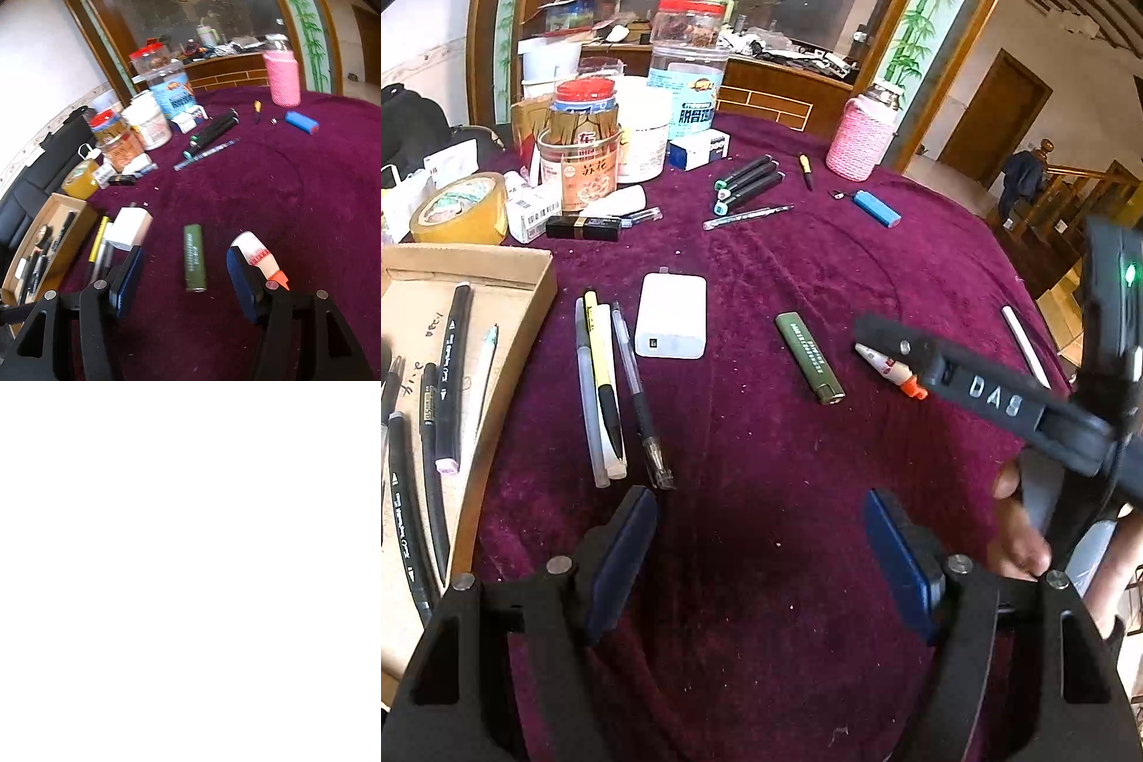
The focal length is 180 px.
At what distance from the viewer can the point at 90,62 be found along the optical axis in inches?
49.47

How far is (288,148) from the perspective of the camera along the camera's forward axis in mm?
264

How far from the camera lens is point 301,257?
0.15m

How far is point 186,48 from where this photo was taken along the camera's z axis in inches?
37.52

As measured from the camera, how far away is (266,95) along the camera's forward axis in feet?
1.42

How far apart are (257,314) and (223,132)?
1.125 feet

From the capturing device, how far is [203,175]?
0.28 metres

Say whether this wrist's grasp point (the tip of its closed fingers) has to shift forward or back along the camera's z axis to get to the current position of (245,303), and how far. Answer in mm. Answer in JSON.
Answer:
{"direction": "back", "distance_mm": 56}

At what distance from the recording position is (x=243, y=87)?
510mm

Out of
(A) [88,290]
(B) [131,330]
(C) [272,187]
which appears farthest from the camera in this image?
(C) [272,187]

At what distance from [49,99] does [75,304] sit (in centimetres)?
174.2

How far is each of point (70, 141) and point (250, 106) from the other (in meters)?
1.27

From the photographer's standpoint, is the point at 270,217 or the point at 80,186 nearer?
the point at 270,217

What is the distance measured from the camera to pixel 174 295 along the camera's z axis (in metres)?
0.17

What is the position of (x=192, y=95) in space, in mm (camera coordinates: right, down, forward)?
(5, -241, 414)

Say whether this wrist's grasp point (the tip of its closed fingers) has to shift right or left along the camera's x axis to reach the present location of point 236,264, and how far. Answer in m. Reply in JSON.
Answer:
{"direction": "right", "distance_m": 0.029}

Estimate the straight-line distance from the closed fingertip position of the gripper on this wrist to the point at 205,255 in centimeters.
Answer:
7.2

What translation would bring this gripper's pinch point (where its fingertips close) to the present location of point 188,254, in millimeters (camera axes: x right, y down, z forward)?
(2, 24, 58)

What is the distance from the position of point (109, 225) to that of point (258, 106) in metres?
0.42

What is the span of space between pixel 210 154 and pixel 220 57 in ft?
2.98

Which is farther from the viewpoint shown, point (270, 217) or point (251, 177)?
point (251, 177)

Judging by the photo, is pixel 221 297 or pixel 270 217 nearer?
pixel 221 297

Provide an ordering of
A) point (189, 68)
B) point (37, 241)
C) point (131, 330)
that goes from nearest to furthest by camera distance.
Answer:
point (131, 330) → point (37, 241) → point (189, 68)

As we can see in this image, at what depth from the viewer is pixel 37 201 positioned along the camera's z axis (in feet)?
2.87

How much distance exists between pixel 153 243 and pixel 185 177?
121mm

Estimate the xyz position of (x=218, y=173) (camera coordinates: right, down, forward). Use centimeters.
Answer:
(4.4, -2.7, 27.6)

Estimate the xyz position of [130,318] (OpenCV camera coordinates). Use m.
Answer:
(-0.067, 0.144, 0.158)
